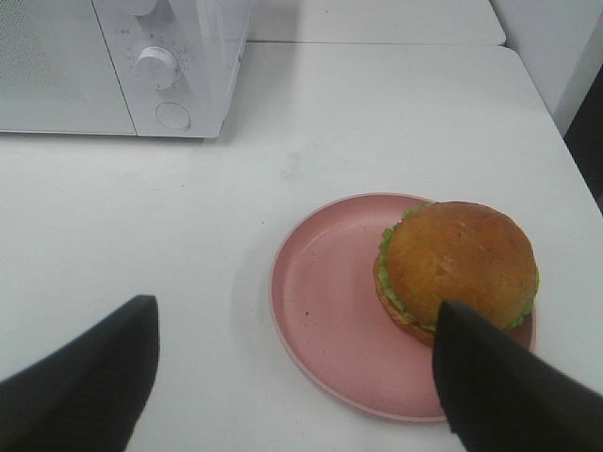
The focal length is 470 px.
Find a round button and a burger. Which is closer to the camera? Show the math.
Round button: at (172, 115), depth ~ 50.7 cm
Burger: at (462, 251), depth ~ 32.0 cm
Compare the depths: 32.0 < 50.7
Closer: burger
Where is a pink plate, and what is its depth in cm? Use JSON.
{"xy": [337, 333], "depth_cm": 38.4}
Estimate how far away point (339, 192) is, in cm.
49.5
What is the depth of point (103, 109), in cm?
50.8
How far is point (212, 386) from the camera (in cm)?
36.2
